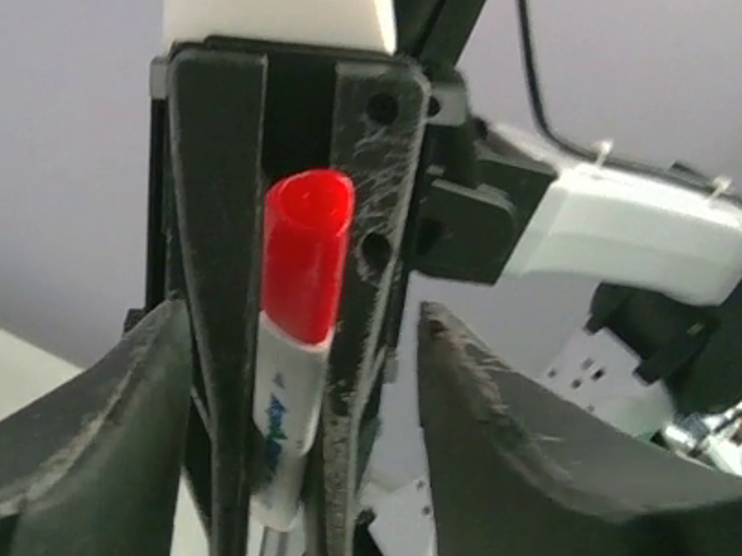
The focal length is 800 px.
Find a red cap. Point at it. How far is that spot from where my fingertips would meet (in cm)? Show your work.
Where the fingertips would meet: pixel (303, 319), depth ≈ 14.9 cm
Red cap: pixel (311, 202), depth ≈ 12.0 cm
Forward = object depth - fingertip depth = 12.0 - 14.9 = -2.9 cm
Right of the fingertips ≈ 0.1 cm
Down from the fingertips ≈ -2.1 cm
Distance = √(forward² + right² + down²) = √((-2.9)² + 0.1² + (-2.1)²) = 3.6 cm
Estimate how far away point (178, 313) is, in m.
0.137
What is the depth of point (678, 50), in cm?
70.2
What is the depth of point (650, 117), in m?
0.721
